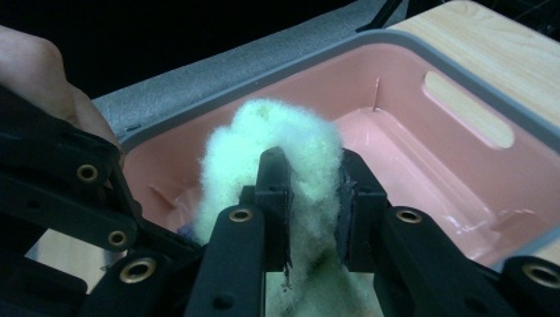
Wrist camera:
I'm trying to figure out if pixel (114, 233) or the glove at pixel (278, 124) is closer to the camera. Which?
It's pixel (114, 233).
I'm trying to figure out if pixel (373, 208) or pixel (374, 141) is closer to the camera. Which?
It's pixel (373, 208).
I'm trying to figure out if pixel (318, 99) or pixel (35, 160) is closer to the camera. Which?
It's pixel (35, 160).
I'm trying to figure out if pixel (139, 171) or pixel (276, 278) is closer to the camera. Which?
It's pixel (276, 278).
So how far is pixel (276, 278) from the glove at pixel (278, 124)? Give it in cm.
The distance is about 5.2 centimetres.
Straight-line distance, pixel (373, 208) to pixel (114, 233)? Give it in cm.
Estimated: 7.0 centimetres.
